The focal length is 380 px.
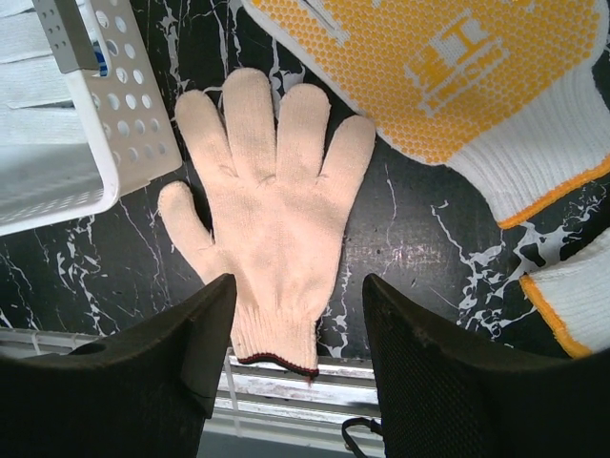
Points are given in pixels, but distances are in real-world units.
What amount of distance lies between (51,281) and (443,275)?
33.4 centimetres

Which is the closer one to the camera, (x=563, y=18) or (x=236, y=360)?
(x=563, y=18)

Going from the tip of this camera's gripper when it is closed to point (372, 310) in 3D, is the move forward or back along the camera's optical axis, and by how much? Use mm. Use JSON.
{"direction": "back", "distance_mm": 18}

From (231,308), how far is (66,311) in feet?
0.947

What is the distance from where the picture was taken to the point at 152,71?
0.807ft

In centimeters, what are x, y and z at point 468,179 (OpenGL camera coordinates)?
(9.4, 3.1, -21.6)

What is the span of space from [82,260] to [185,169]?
137 millimetres

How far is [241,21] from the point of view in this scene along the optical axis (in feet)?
0.730

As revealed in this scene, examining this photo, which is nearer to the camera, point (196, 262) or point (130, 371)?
point (130, 371)

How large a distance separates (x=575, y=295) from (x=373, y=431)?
0.178 metres

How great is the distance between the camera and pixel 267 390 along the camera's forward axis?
32.0 cm

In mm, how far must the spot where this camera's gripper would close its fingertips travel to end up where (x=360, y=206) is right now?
109

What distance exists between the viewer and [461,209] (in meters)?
0.230

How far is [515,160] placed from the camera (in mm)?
205

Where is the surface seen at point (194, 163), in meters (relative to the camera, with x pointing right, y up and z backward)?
(-0.076, 0.048, -0.256)

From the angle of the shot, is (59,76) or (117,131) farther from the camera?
(59,76)

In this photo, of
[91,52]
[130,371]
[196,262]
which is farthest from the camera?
[196,262]

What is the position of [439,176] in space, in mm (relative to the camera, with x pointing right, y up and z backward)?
(81, 35, -226)

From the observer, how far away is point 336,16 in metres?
0.205

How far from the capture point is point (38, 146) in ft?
0.932

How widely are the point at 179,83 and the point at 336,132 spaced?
0.364 ft

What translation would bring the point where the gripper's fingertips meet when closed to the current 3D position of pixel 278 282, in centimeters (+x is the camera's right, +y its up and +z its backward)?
(-1.6, -1.5, -11.3)

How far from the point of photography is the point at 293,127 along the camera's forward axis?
0.755 feet

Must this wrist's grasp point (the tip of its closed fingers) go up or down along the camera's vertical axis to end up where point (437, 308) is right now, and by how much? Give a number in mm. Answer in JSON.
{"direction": "down", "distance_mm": 32}

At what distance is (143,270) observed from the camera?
30.6 centimetres

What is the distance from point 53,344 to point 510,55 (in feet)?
1.458

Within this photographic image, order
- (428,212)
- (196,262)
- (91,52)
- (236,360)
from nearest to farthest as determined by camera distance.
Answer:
1. (91,52)
2. (428,212)
3. (196,262)
4. (236,360)
